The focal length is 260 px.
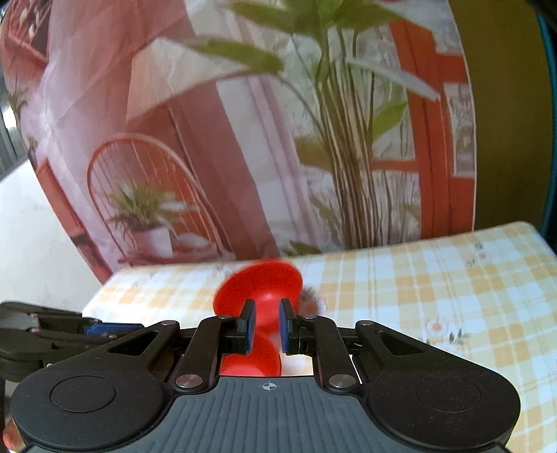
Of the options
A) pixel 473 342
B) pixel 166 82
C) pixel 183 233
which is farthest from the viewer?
pixel 183 233

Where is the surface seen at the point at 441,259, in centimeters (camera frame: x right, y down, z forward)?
(25.5, 2.3, 31.8)

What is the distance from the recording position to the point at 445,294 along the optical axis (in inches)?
10.52

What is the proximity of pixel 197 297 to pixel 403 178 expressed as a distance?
0.40 m

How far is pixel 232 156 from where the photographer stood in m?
0.45

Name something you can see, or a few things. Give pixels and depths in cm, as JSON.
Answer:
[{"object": "table", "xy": [435, 279], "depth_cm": 29.3}]

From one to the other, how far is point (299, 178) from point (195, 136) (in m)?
0.21

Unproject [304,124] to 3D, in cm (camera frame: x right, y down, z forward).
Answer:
(5.8, -18.7, 37.6)

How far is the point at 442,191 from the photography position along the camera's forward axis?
352 millimetres

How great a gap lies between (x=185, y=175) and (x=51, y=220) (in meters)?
0.87

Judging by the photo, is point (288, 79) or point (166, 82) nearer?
point (288, 79)

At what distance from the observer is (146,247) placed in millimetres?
685

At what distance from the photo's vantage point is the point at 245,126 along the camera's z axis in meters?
0.41

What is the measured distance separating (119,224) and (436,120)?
788mm

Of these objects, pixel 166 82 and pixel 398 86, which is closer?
pixel 398 86

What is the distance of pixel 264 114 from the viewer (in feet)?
1.26

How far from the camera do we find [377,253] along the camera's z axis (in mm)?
389

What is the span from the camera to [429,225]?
0.39 m
